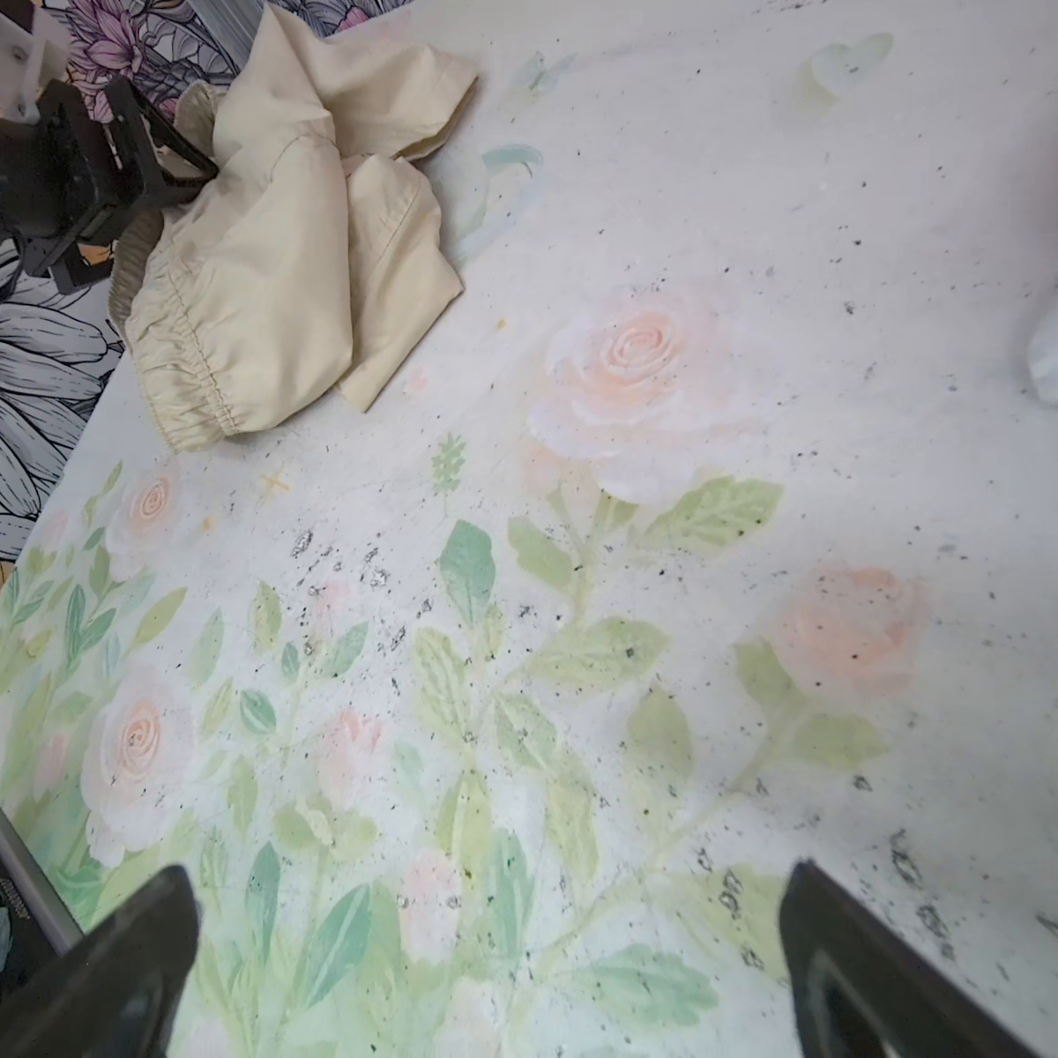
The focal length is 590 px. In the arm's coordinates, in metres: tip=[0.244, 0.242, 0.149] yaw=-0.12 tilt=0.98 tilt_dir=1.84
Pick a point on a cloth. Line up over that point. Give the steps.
Cloth: at (300, 277)
Spot straight below the gripper: (683, 856)
Error right in the image ≈ -0.164 m
Error up in the image ≈ 0.284 m
Image right, in the arm's axes = (cos(yaw), sin(yaw)) = (cos(-0.12), sin(-0.12)) = (0.993, -0.120)
Image up, in the arm's axes = (-sin(yaw), cos(yaw)) = (0.120, 0.993)
Move = error right × image right + error up × image up = -0.164 × (0.993, -0.120) + 0.284 × (0.120, 0.993) = (-0.129, 0.302) m
New position = tip + move = (0.244, 0.242) + (-0.129, 0.302) = (0.115, 0.544) m
Length of the move = √((-0.129)² + 0.302²) = 0.328 m
Lined up to begin with (within 0.02 m)? 0.328 ≥ 0.02, so no
